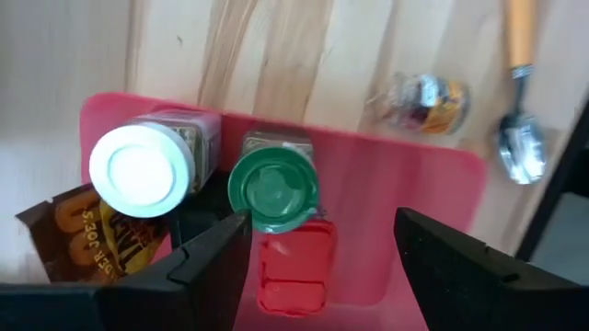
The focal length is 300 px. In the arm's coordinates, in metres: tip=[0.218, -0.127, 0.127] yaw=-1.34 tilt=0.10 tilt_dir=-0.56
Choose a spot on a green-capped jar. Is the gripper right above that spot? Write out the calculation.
Green-capped jar: at (272, 188)
Going straight down, the gripper lands at: (313, 187)
Gap right in the picture ≈ -0.020 m
Gap up in the picture ≈ -0.001 m
Picture right, in the arm's axes = (cos(yaw), sin(yaw)) = (cos(-1.34), sin(-1.34)) = (0.229, -0.973)
Picture up, in the arm's axes = (-sin(yaw), cos(yaw)) = (0.973, 0.229)
Move = gap right · picture right + gap up · picture up = -0.020 · (0.229, -0.973) + (-0.001) · (0.973, 0.229) = (-0.006, 0.019) m
Goal = tip + move = (0.218, -0.127) + (-0.006, 0.019) = (0.212, -0.108) m
Length of the move = √((-0.006)² + 0.019²) = 0.01992 m
Lined up (within 0.02 m)? 0.01992 < 0.02, so yes
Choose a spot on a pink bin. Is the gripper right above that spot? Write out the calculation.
Pink bin: at (433, 199)
Going straight down, the gripper lands at: (313, 187)
Gap right in the picture ≈ 0.121 m
Gap up in the picture ≈ -0.053 m
Picture right, in the arm's axes = (cos(yaw), sin(yaw)) = (cos(-1.34), sin(-1.34)) = (0.229, -0.973)
Picture up, in the arm's axes = (-sin(yaw), cos(yaw)) = (0.973, 0.229)
Move = gap right · picture right + gap up · picture up = 0.121 · (0.229, -0.973) + (-0.053) · (0.973, 0.229) = (-0.024, -0.130) m
Goal = tip + move = (0.218, -0.127) + (-0.024, -0.130) = (0.194, -0.257) m
Length of the move = √((-0.024)² + (-0.130)²) = 0.132 m
Lined up (within 0.02 m)? 0.132 ≥ 0.02, so no
